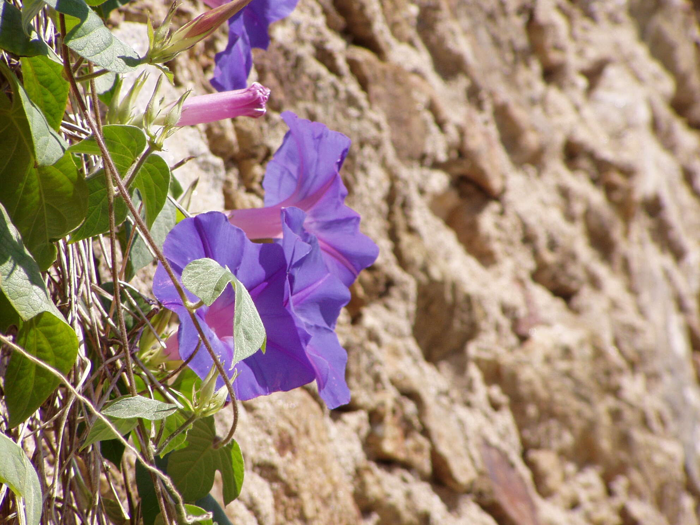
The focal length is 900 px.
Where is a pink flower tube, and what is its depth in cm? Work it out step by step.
Position in the image: (224, 105)
Edges: (180, 114), (269, 96)
Apparent size = √((269 − 180)² + (114 − 96)²) = 91 px
True size ≈ 3.5 cm
Distance = focal length × true size / apparent size = 900 × 3.5 / 91 = 34.6 cm
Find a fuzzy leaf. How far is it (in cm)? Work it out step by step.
Position in the image: (31, 374)
Edges: (10, 426), (58, 318)
Apparent size = √((58 − 10)² + (426 − 318)²) = 118 px
True size ≈ 4.0 cm
Distance = focal length × true size / apparent size = 900 × 4.0 / 118 = 30.5 cm
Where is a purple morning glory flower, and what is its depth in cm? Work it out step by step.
Position in the image: (276, 303)
Edges: (177, 224), (348, 391)
Apparent size = √((348 − 177)² + (391 − 224)²) = 239 px
True size ≈ 8.7 cm
Distance = focal length × true size / apparent size = 900 × 8.7 / 239 = 32.8 cm
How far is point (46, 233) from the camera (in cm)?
30.7
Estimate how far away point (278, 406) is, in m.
0.46
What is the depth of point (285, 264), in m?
0.33
